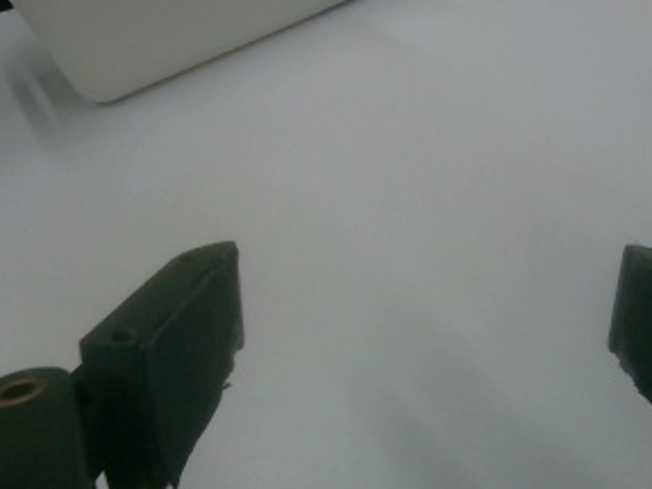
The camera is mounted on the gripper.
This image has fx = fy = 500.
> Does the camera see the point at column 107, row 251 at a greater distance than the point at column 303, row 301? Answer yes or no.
yes
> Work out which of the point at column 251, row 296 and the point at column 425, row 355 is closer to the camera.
point at column 425, row 355
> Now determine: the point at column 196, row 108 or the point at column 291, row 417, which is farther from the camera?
point at column 196, row 108
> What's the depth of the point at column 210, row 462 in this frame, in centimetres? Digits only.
18.5
